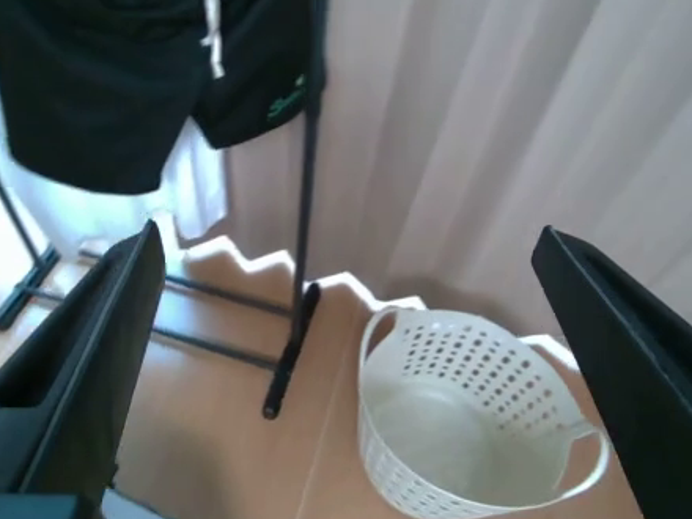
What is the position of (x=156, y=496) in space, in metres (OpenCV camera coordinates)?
(-0.422, 0.528, 1.087)

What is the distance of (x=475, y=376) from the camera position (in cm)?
121.6

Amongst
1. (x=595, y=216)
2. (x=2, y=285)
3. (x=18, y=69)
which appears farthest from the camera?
(x=2, y=285)

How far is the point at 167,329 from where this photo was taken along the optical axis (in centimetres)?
131.9

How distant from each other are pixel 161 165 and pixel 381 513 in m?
0.89

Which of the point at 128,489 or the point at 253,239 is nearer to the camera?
the point at 128,489

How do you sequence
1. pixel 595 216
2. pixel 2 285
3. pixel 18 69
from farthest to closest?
pixel 2 285
pixel 595 216
pixel 18 69

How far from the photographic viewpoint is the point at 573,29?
799 mm

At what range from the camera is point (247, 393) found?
1262 mm

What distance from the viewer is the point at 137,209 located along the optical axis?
1062mm

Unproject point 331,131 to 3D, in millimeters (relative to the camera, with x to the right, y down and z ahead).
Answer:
(-33, -269, 1072)

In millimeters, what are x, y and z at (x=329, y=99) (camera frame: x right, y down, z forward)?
(-34, -317, 1012)

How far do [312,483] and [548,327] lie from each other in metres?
0.72

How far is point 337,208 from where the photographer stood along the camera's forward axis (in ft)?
4.08

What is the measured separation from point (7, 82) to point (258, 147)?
0.58m

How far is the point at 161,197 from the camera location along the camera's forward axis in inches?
43.17

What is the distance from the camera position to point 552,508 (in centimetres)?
119.7

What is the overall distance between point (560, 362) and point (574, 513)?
37.9cm

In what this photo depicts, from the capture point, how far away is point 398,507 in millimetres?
1132

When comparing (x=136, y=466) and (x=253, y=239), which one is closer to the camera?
(x=136, y=466)

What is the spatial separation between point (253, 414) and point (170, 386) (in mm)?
224

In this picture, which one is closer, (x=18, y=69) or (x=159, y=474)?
(x=18, y=69)

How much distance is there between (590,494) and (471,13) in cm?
110.2
